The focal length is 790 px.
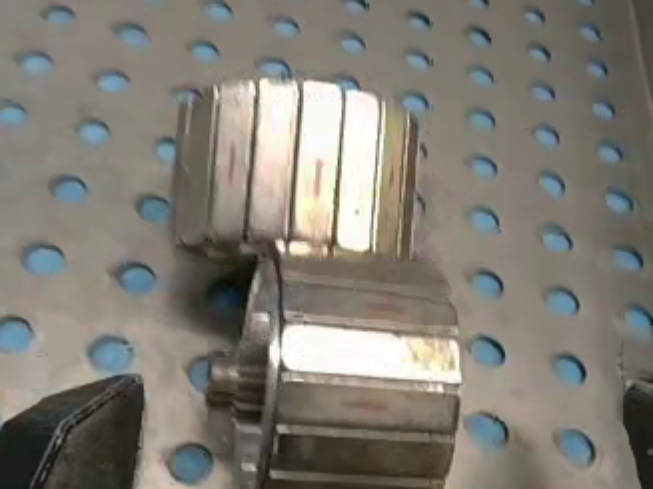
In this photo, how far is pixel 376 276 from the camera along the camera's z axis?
10.6 cm

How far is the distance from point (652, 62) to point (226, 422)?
5.35 inches

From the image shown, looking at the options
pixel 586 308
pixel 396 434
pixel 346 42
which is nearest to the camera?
pixel 396 434

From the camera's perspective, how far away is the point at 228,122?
11.7 centimetres

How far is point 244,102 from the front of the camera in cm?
11.8

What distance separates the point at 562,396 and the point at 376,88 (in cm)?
7.5

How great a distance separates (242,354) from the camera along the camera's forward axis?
0.104 m

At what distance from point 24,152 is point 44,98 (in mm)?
14

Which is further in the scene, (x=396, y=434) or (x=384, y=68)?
(x=384, y=68)

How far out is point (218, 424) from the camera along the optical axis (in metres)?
0.116

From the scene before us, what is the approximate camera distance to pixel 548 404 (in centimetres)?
13.0

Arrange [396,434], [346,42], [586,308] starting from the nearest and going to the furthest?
1. [396,434]
2. [586,308]
3. [346,42]

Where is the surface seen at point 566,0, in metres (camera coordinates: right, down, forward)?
(0.059, -0.060, 0.205)

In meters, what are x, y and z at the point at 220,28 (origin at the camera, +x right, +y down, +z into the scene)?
(-0.023, -0.045, 0.173)

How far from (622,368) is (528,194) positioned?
4.0 cm

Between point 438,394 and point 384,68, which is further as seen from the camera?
point 384,68

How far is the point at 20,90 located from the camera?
0.150 meters

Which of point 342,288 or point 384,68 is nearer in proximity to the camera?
point 342,288

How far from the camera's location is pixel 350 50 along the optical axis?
0.177 meters

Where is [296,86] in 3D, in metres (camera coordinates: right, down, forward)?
(-0.004, -0.023, 0.118)

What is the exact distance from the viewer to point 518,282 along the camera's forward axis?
0.476 feet

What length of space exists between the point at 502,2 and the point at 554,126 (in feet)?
0.135

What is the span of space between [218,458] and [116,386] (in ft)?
0.088
